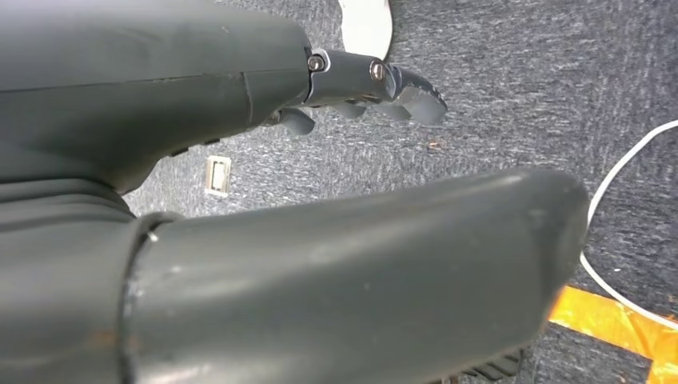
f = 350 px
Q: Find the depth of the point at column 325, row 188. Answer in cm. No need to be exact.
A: 47 cm, roughly.
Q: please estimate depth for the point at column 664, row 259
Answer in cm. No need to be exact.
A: About 27 cm from the camera.
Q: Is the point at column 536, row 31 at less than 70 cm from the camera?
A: Yep.
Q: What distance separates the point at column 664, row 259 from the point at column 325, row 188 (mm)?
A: Around 342 mm, point to point.
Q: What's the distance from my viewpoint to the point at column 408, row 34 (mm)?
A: About 366 mm from the camera.
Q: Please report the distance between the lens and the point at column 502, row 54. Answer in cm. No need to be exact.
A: 32 cm.
